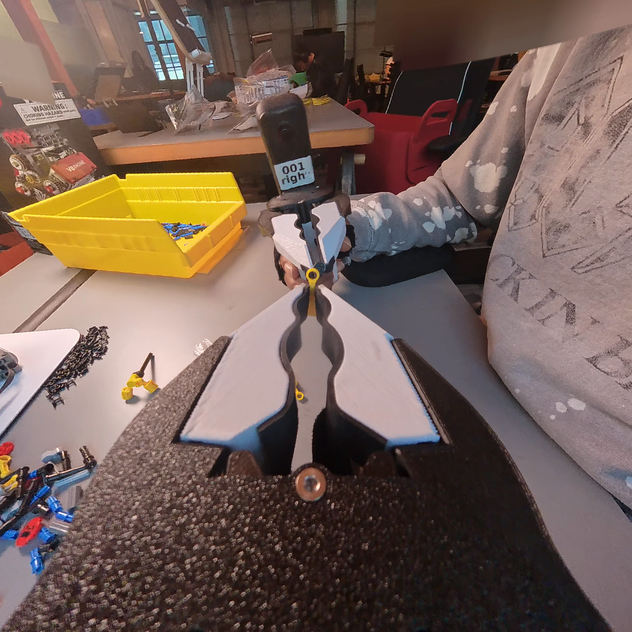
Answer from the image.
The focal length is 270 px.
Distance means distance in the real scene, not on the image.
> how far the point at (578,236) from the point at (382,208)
0.218 meters.
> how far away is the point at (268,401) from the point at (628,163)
0.260 meters.
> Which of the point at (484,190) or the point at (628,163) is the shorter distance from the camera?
The point at (628,163).
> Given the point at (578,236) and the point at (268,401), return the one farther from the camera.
The point at (578,236).
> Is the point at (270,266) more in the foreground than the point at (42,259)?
Yes.
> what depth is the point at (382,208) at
0.369 meters.
